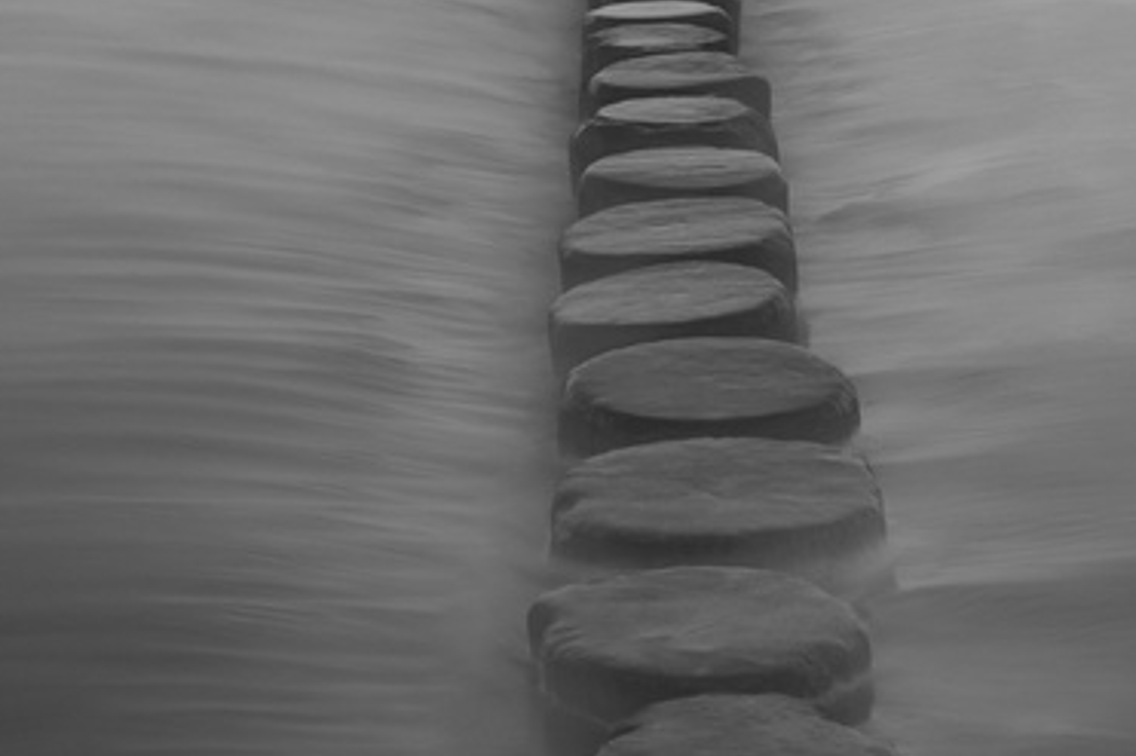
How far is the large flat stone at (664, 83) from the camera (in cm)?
325.0
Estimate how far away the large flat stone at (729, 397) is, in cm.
209.2
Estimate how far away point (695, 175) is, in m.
2.758
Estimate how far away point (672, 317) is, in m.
2.328
